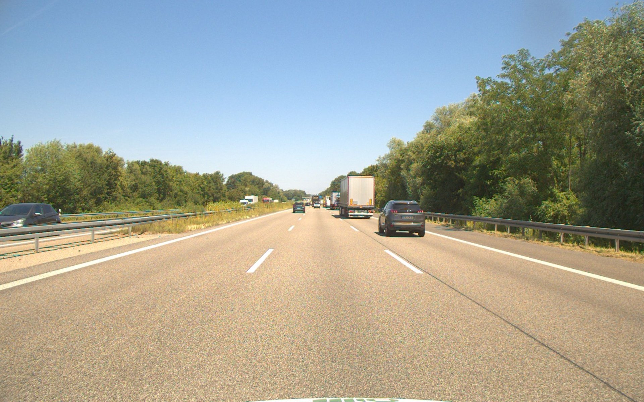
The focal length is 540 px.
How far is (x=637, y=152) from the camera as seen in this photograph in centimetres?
2115

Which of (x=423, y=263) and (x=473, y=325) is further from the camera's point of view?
(x=423, y=263)

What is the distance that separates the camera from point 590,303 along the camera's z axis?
332 inches

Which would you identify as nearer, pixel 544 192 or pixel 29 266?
pixel 29 266

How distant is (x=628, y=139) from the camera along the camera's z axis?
2120 cm

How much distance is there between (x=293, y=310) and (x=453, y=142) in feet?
145

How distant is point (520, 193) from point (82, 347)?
32.5m

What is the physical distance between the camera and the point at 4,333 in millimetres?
6323

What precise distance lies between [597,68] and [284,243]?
13.6 meters

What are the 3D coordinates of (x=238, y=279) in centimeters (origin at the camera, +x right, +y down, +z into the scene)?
(-172, 153, 1056)

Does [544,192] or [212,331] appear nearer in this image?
[212,331]

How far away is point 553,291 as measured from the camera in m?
9.42

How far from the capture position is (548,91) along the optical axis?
29381mm

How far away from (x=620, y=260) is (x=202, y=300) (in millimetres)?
12003

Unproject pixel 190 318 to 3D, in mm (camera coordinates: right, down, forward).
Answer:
(-1790, 1495, 7058)

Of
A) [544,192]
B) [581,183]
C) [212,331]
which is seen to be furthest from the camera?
[544,192]

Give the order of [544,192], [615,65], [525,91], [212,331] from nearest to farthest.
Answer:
1. [212,331]
2. [615,65]
3. [525,91]
4. [544,192]

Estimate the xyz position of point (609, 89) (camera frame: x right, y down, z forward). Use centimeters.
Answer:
(1136, -414, 2180)

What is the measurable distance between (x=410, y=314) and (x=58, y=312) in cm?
484

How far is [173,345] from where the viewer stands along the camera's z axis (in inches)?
226

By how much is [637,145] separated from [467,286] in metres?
15.0

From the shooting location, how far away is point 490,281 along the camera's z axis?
1073 centimetres

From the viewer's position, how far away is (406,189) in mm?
77170
